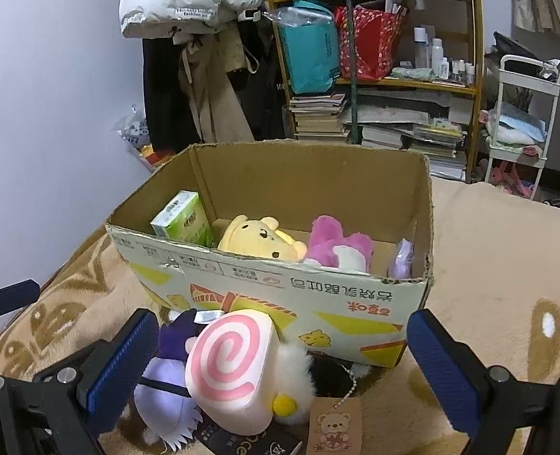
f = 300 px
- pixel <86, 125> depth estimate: 36.9 in
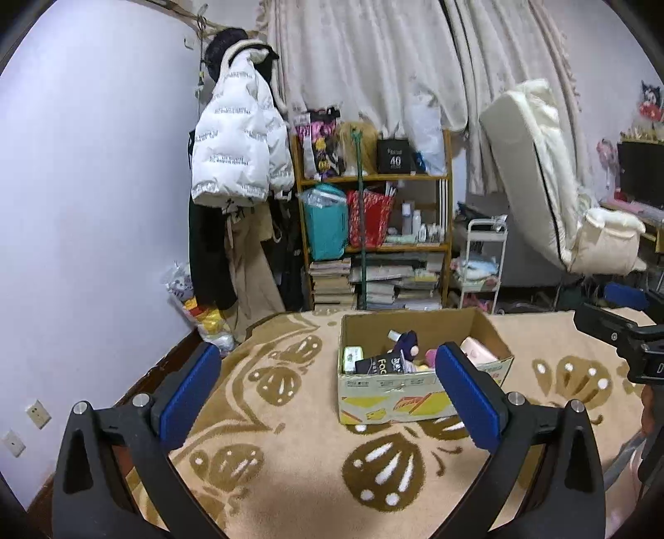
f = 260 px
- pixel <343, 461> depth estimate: 10.7 in
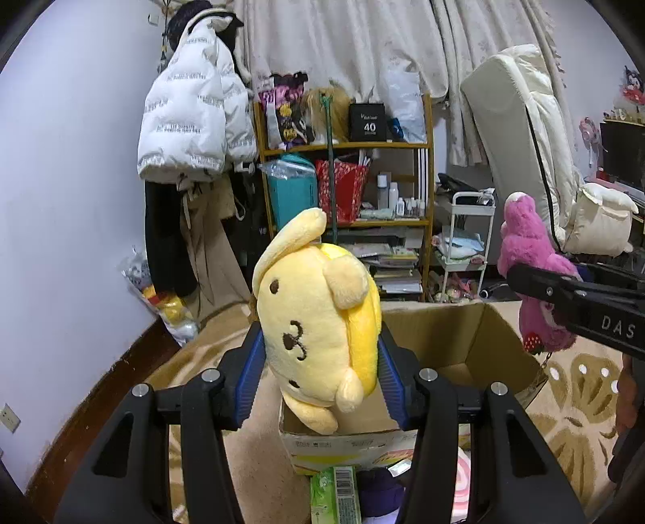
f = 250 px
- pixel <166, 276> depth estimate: 33.0 in
